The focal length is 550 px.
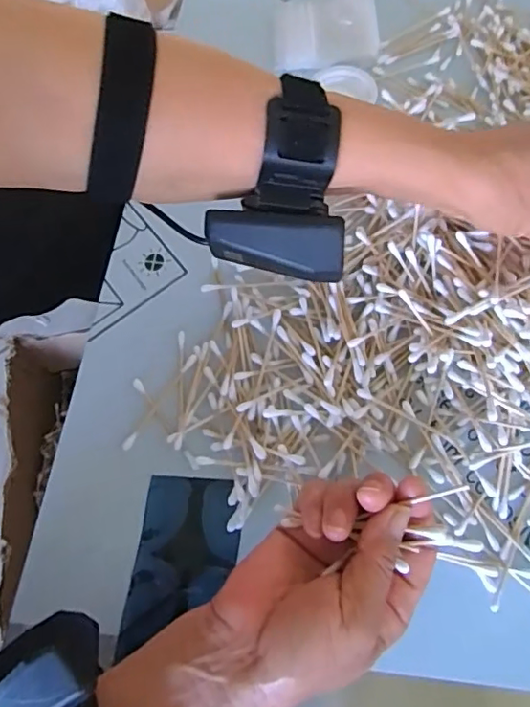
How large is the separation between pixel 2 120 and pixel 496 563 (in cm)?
32.5

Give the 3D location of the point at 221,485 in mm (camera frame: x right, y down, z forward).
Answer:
(-25, 80, 350)

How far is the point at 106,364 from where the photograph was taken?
386mm

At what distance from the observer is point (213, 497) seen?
13.72 inches

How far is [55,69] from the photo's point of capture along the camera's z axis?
21.5 centimetres

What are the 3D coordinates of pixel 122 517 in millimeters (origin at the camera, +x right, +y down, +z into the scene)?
(-84, 97, 349)

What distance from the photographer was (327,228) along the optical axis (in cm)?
26.8

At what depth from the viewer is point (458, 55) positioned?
1.385ft

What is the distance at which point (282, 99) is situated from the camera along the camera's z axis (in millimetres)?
247

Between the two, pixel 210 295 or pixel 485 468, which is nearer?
pixel 485 468

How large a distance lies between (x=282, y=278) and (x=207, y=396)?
97 mm

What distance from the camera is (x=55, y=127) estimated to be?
0.227 meters

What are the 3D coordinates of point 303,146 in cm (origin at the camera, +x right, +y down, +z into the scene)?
(1.9, -9.6, 24.6)

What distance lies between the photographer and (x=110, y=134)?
377 mm

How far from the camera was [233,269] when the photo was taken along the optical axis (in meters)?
0.390

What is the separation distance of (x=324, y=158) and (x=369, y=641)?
22.1 cm

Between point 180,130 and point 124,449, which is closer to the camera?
point 180,130

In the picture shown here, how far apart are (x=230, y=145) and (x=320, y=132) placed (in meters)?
0.042

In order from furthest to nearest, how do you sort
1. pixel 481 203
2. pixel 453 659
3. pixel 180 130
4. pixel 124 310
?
pixel 124 310, pixel 453 659, pixel 481 203, pixel 180 130

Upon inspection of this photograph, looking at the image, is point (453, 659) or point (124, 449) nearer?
point (453, 659)

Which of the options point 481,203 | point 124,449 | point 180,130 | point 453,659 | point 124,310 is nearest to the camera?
point 180,130

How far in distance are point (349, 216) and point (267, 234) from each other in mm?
143

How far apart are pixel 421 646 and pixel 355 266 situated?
235 mm
